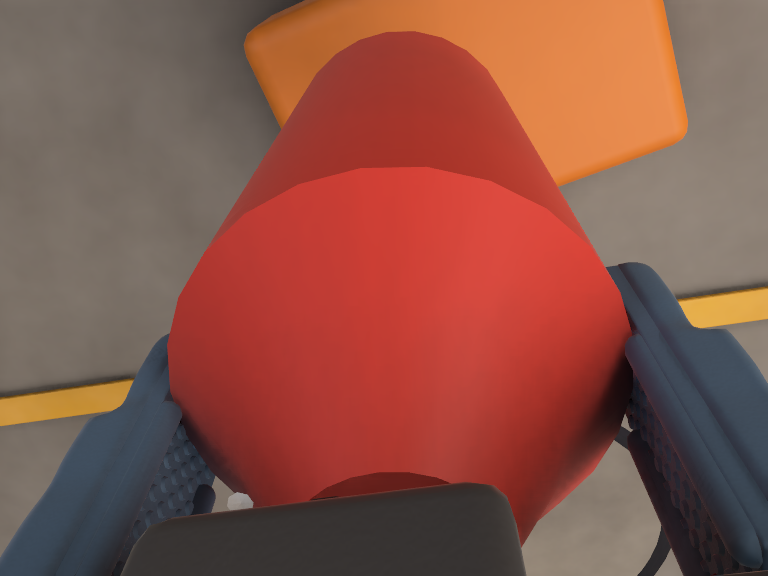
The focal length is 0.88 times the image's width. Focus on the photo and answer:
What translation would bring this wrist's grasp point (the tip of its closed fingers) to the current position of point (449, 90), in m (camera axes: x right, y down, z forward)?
(0.012, -0.064, 0.015)

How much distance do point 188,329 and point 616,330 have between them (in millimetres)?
76

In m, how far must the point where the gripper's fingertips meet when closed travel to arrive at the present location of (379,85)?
0.067

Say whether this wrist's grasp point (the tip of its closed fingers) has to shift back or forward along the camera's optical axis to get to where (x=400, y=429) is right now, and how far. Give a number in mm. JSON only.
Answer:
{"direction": "back", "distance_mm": 65}

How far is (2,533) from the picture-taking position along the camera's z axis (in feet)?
2.177

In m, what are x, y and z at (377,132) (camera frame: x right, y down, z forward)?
(-0.001, -0.030, 0.132)

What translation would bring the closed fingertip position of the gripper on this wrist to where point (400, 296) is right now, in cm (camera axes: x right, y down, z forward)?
(-0.2, -1.3, -5.4)

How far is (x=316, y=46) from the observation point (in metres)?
0.367

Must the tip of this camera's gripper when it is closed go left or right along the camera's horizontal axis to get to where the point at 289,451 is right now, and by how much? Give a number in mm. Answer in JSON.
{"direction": "left", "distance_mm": 18}

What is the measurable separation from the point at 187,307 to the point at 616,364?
7.7 cm

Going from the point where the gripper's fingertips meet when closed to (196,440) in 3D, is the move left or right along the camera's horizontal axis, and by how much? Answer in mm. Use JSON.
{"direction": "left", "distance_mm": 41}

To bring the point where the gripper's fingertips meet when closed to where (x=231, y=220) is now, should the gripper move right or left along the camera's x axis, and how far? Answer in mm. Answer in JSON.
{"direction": "left", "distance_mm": 33}

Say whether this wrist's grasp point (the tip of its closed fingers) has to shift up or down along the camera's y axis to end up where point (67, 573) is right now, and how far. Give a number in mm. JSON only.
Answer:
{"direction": "down", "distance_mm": 26}

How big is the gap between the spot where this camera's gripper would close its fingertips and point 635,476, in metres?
0.526

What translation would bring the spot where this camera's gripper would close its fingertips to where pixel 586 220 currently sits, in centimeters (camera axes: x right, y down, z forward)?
(14.2, -6.3, 33.8)

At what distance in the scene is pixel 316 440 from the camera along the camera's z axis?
0.095 m

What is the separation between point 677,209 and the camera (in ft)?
1.608

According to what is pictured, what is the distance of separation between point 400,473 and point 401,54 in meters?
0.158

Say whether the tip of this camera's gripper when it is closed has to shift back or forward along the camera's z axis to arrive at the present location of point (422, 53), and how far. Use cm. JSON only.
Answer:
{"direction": "forward", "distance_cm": 6.0}

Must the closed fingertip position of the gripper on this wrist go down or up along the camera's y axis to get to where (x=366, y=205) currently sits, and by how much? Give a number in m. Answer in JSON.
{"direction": "up", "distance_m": 0.028}
